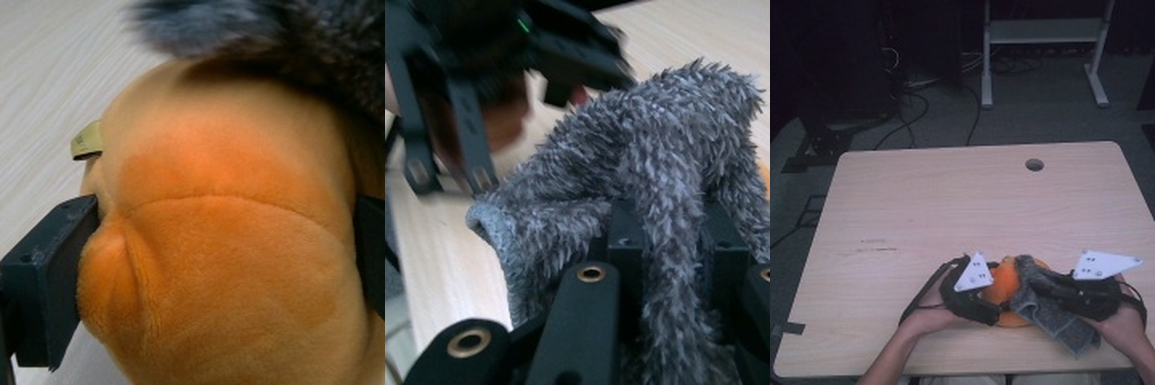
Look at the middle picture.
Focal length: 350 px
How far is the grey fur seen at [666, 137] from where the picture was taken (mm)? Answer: around 85 millimetres
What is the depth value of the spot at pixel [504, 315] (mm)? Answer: around 215 millimetres
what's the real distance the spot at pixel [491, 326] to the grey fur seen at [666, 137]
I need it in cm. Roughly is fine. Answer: around 6 centimetres
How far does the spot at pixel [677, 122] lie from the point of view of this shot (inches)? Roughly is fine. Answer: around 3 inches
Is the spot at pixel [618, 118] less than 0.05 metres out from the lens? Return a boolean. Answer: false
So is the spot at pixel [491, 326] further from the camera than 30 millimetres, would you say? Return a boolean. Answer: true
